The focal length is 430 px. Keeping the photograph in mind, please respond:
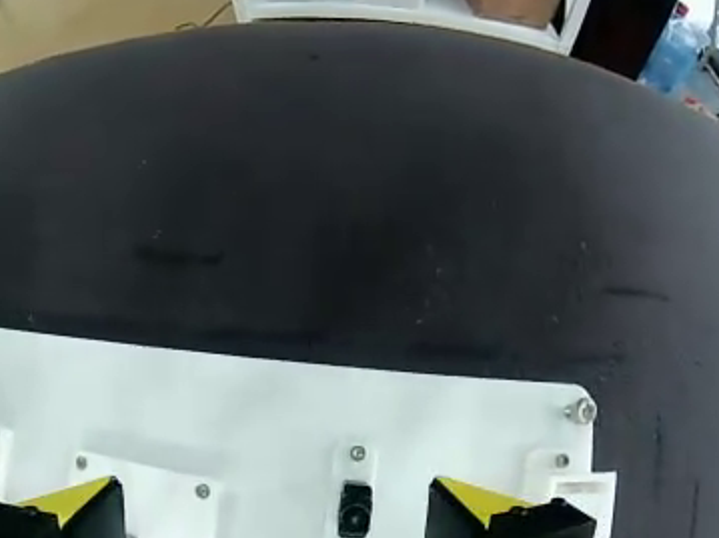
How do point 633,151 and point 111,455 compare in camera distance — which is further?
point 633,151

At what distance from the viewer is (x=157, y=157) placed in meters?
0.194

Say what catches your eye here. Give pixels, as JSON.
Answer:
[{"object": "small black socket", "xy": [355, 511]}]

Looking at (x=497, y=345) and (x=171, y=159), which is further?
(x=171, y=159)

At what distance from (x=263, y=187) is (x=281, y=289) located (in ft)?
0.169

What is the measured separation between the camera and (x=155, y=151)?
0.195m

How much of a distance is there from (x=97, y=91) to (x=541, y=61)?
28.9cm

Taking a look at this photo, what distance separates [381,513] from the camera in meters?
0.124

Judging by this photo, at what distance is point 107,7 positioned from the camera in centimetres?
140.2

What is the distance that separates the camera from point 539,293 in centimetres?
17.2

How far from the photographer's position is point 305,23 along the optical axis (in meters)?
0.245

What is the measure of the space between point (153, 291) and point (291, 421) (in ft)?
0.268

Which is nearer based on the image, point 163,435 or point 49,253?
point 163,435

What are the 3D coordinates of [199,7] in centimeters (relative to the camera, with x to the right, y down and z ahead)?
(-55.7, -105.3, 133.7)

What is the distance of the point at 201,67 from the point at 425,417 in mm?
227

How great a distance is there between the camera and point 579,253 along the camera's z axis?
0.182m

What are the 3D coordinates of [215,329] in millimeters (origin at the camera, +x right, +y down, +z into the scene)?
(-56, 23, 157)

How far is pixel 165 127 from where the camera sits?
20.3cm
